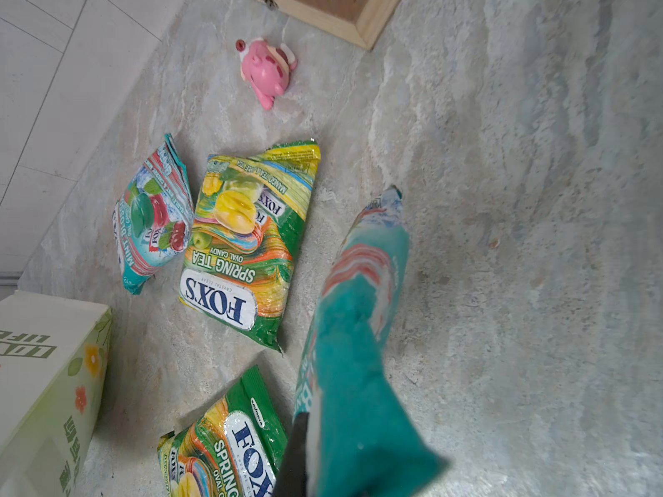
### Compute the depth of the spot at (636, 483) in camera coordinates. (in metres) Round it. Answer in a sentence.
From the lens, the spot at (636, 483) is about 0.13 m away.

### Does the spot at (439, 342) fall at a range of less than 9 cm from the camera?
no

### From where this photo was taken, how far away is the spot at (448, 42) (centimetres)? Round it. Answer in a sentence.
The distance from the camera to the spot at (448, 42) is 20 cm.

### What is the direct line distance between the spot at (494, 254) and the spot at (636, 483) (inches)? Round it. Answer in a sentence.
The distance of the spot at (494, 254) from the spot at (636, 483) is about 5 in.

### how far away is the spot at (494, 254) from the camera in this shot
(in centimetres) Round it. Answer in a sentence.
The spot at (494, 254) appears at a camera distance of 17 cm.

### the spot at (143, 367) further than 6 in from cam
yes

